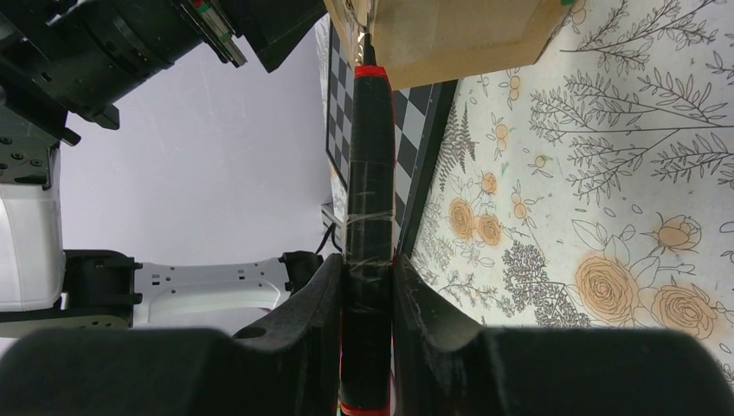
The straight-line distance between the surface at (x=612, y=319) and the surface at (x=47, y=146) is 39.9 cm.
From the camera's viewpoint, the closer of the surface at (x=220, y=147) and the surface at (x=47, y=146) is the surface at (x=47, y=146).
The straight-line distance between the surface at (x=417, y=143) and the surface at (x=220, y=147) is 56.2 cm.
